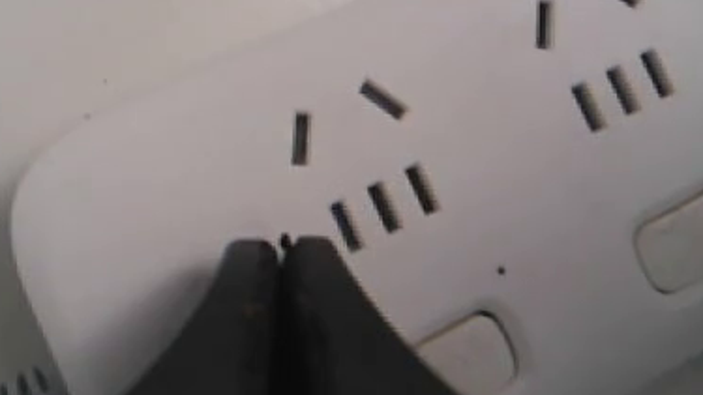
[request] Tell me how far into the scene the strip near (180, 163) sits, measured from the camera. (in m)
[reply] 0.131 m
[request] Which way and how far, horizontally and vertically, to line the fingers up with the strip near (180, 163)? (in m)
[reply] left 0.014 m, up 0.017 m
